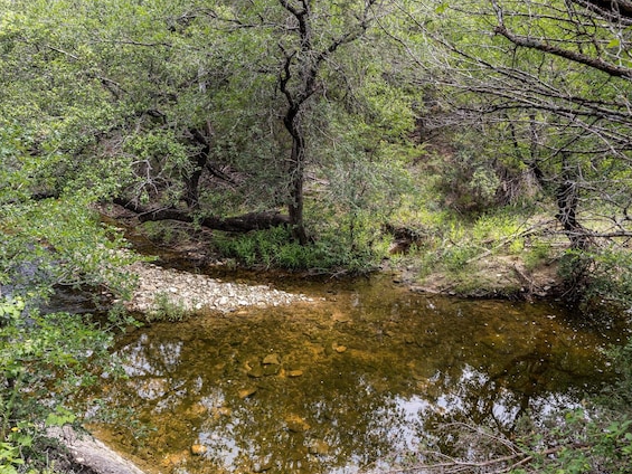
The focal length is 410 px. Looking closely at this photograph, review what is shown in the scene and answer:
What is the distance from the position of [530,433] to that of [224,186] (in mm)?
8862

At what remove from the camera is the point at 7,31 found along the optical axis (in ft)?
26.0

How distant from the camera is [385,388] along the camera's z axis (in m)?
5.87

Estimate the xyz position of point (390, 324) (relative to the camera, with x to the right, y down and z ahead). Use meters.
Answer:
(1.44, 1.69, 7.80)

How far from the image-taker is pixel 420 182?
1298 cm

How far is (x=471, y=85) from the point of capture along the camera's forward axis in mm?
2661

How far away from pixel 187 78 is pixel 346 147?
3.71 m

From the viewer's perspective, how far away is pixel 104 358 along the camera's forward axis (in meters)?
3.76

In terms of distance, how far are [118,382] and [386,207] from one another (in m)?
6.68

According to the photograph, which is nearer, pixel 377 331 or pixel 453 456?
pixel 453 456

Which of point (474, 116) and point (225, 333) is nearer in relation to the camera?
point (474, 116)

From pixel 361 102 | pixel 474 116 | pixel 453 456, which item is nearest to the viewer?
pixel 474 116

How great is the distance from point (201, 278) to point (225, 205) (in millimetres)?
2324

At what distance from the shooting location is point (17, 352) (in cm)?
270

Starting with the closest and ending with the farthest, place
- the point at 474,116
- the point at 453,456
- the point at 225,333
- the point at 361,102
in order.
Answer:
the point at 474,116, the point at 453,456, the point at 225,333, the point at 361,102

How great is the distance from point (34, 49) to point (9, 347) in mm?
8215

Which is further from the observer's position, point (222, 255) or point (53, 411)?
point (222, 255)

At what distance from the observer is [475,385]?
237 inches

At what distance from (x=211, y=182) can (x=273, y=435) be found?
7847 millimetres

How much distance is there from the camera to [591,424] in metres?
3.46

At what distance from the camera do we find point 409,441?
487 centimetres

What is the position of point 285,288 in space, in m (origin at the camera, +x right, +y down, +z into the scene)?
(-0.69, 1.19, 9.33)

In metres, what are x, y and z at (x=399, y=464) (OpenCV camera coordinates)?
(0.88, 2.38, 4.25)
